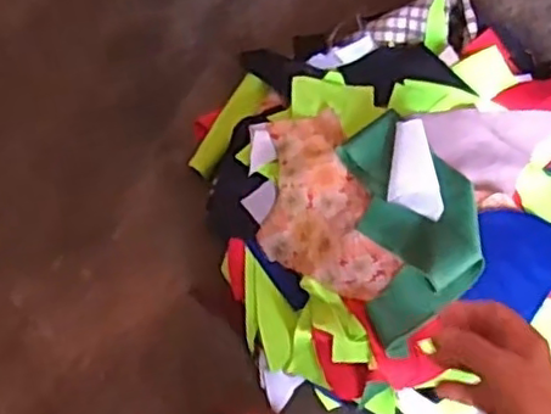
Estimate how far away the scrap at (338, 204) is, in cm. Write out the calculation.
Edges: (274, 121), (352, 299)
Real size ≈ 20.9 cm
Size in pixels = √((352 − 274)² + (299 − 121)²) = 194 px
Focal length ≈ 750 px
Depth = focal length × real size ÷ size in pixels = 750 × 20.9 ÷ 194 = 80.8 cm
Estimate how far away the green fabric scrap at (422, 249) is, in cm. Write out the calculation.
Edges: (363, 128), (405, 356)
Real size ≈ 23.7 cm
Size in pixels = √((405 − 363)² + (356 − 128)²) = 232 px
Depth = focal length × real size ÷ size in pixels = 750 × 23.7 ÷ 232 = 76.6 cm
